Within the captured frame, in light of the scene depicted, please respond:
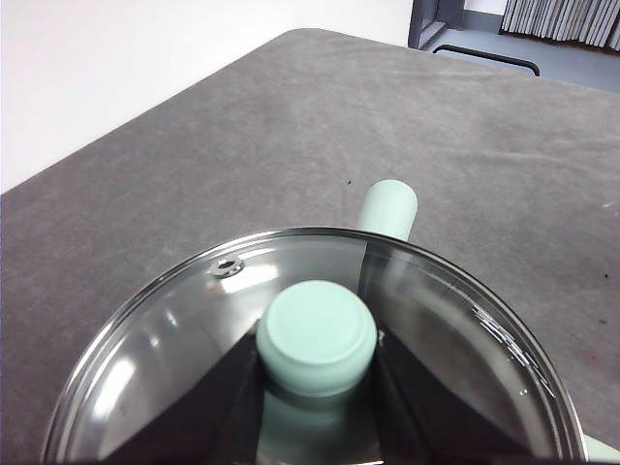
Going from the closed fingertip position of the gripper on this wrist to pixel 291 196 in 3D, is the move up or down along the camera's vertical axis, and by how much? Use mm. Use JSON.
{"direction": "up", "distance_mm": 67}

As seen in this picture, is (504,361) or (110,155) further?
(110,155)

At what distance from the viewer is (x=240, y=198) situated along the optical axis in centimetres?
43.6

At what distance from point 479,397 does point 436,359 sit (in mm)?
21

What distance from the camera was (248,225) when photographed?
0.41 metres

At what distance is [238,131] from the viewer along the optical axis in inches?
20.71

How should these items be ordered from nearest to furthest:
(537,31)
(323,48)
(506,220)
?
(506,220)
(323,48)
(537,31)

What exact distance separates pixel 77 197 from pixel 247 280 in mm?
316

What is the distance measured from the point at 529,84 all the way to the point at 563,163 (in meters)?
0.19

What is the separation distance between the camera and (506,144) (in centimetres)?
51.3

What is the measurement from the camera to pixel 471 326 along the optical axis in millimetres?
174

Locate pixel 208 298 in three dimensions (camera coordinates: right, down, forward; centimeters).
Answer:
(-4.7, 2.8, 18.9)

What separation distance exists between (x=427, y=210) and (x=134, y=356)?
1.055ft

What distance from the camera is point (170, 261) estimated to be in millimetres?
374

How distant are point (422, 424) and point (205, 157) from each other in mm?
449

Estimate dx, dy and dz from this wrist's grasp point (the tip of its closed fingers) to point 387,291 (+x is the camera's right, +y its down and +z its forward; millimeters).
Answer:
(30, -4, 72)

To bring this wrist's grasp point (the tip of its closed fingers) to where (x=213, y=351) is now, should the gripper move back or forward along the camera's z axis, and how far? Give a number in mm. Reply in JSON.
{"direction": "forward", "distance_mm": 58}

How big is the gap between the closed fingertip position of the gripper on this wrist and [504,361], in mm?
80

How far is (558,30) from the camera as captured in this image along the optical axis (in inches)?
107.54

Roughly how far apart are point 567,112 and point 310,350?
1.959ft

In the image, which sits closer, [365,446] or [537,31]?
[365,446]

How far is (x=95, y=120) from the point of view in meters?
0.50

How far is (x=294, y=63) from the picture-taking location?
666 millimetres

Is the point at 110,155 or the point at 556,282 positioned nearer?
the point at 556,282

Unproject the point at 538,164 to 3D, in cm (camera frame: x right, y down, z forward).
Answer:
(24.3, -7.6, 48.6)

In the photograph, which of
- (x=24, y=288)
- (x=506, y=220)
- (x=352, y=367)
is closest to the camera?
(x=352, y=367)

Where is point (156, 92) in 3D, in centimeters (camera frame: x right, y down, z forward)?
(-20.4, -17.8, 56.1)
